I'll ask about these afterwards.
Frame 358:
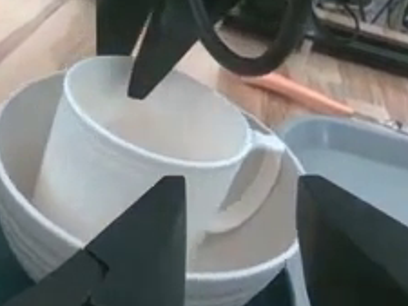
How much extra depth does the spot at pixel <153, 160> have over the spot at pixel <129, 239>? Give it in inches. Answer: 5.7 inches
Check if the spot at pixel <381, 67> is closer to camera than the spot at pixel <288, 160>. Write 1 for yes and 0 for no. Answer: 0
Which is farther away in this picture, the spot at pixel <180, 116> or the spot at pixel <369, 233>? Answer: the spot at pixel <180, 116>
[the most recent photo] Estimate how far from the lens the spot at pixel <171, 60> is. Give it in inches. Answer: 10.7 inches
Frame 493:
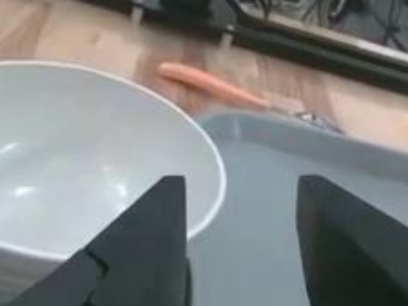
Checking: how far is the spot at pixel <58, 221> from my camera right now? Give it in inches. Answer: 12.3 inches
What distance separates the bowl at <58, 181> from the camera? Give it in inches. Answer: 12.8 inches
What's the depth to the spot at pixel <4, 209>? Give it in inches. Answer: 11.9 inches
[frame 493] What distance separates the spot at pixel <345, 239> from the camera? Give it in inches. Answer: 3.3 inches
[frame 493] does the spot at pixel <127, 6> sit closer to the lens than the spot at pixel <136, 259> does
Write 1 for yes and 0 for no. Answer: 0
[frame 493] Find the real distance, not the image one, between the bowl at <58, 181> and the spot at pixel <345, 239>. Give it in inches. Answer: 10.3 inches
